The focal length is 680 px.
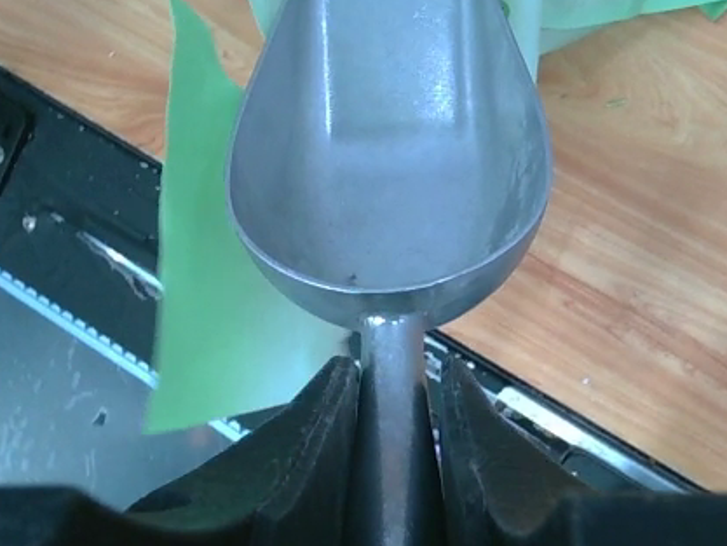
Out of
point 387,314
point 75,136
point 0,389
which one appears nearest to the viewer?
point 387,314

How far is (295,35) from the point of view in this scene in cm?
20.1

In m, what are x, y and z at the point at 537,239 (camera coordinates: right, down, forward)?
(0.103, -0.019, 0.392)

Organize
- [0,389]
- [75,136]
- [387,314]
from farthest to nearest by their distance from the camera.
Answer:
1. [0,389]
2. [75,136]
3. [387,314]

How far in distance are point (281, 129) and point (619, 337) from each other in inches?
10.61

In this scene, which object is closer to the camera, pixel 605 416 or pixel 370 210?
pixel 370 210

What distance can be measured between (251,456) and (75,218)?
0.42 meters

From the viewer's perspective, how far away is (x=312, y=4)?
0.679 feet

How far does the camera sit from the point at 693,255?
1.207 feet

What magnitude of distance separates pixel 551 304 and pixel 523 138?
231 mm

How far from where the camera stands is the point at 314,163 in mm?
192

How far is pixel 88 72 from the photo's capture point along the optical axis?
46.7cm

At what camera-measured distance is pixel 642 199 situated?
374mm

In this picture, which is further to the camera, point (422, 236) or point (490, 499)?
point (422, 236)

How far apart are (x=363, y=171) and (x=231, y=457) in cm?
11.2

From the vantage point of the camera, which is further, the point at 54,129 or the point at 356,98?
the point at 54,129

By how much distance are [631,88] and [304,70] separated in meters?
0.24

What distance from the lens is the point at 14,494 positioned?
3.6 cm

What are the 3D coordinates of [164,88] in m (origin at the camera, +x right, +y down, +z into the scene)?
(-0.127, -0.119, 0.452)

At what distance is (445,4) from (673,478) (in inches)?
12.39

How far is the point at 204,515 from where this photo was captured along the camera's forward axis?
70 millimetres

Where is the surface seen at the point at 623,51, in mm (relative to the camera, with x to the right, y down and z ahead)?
(146, -125, 371)

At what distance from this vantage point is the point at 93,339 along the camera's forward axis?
47.9 cm
